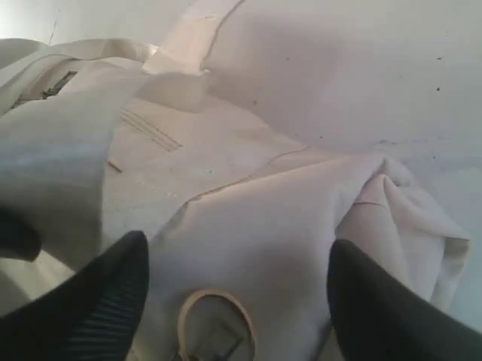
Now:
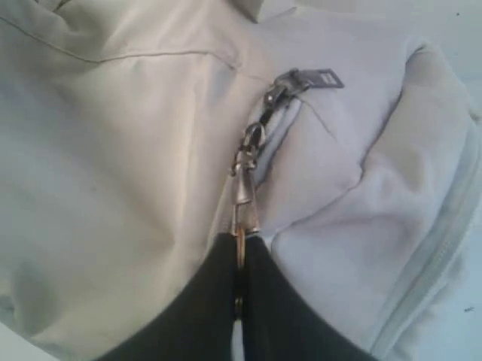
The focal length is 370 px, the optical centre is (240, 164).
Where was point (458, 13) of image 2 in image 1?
[432, 87]
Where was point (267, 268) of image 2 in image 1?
on the gripper
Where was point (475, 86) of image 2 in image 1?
[464, 178]
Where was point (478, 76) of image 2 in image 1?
[466, 164]
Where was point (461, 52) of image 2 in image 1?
[441, 135]
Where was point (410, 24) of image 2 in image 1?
[375, 105]
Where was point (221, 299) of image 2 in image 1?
on the gripper
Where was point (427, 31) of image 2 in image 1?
[396, 111]
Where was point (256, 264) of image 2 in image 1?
on the gripper
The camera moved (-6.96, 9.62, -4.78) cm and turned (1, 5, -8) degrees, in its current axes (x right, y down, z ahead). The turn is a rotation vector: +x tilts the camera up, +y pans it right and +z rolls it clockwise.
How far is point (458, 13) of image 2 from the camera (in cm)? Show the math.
Same point in image 1: (432, 87)
Lens distortion: small
Without the rotation = (432, 87) rotated by (-1, -5, 8) degrees = (400, 121)
Disparity in y = 121 − 13 = 108 px
Pixels from centre = 121 − 164 = -43 px
Depth = (focal length × move down − pixels from centre × move ahead) ÷ disparity = (370 × 9.62 − (-43) × (-4.78)) ÷ 108 = (3559.4 − 205.54) ÷ 108 = 3353.86 ÷ 108 = 31.1 cm
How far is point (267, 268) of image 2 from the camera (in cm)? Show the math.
Same point in image 1: it moves with the camera, so can't triangulate
Estimated depth ≈ 9.5 cm
